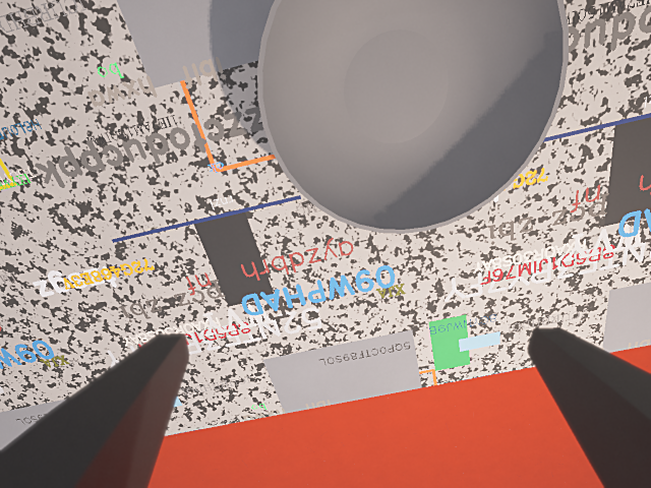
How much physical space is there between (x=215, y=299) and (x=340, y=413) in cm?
108.2

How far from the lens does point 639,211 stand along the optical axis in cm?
30.1

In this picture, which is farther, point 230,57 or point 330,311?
point 330,311

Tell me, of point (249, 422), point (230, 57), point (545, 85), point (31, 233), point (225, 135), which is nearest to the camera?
point (545, 85)

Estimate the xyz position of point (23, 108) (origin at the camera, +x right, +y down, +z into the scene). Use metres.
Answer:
(-0.212, -0.096, 0.255)

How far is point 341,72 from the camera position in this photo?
0.809 ft

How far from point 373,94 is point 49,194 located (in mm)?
259

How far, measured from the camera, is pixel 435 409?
1258 millimetres

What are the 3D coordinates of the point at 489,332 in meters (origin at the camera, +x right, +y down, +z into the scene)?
(0.159, 0.086, 0.351)

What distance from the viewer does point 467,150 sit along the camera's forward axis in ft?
0.85

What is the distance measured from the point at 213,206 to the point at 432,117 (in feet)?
0.59

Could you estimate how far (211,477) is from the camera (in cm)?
138.8

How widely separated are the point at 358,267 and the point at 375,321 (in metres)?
0.06

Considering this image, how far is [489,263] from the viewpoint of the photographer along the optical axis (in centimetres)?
31.8

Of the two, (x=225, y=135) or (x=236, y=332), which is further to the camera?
(x=236, y=332)

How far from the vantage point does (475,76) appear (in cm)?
24.6

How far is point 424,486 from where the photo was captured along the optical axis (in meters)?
1.44
